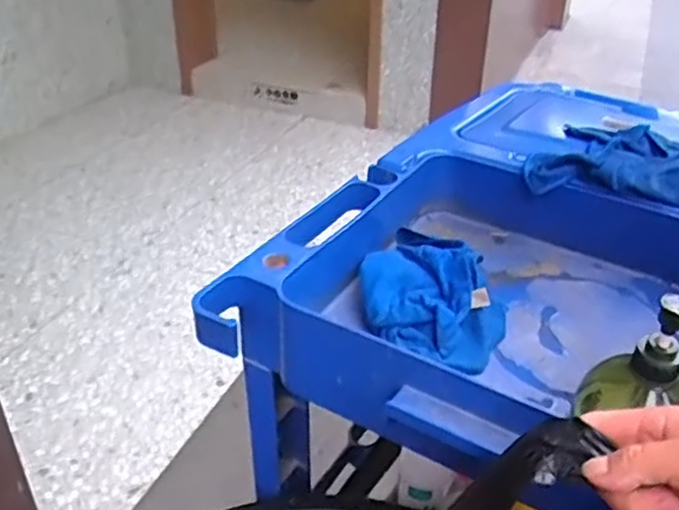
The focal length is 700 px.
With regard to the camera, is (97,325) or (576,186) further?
(97,325)

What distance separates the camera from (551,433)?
0.380 meters

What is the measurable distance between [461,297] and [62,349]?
153.8 cm

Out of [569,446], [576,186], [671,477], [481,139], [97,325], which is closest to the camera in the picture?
[671,477]

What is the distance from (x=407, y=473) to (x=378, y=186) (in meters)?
0.316

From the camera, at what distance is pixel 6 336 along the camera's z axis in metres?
1.954

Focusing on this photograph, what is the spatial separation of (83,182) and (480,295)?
2.372 meters

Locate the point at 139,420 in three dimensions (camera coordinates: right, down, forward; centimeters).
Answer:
(-47.6, 39.4, 168.6)

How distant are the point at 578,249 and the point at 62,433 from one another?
136.0 centimetres

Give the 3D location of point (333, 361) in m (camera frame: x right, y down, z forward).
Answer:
(-0.004, 0.084, 0.554)

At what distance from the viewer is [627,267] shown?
0.727 metres

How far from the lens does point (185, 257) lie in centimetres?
228.5

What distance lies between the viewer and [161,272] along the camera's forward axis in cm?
221.4

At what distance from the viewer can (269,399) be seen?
652 millimetres

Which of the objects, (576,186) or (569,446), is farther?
(576,186)

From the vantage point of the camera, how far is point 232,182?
2.789m

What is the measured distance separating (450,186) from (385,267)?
19.7 centimetres

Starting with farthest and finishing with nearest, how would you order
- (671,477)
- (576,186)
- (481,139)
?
1. (481,139)
2. (576,186)
3. (671,477)

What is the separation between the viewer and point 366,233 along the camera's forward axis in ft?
2.428

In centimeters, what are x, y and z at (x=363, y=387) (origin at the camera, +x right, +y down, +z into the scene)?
(1.9, 10.3, 54.4)

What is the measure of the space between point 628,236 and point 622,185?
55 mm

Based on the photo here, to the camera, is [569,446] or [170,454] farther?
[170,454]

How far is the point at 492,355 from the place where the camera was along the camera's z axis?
2.027ft
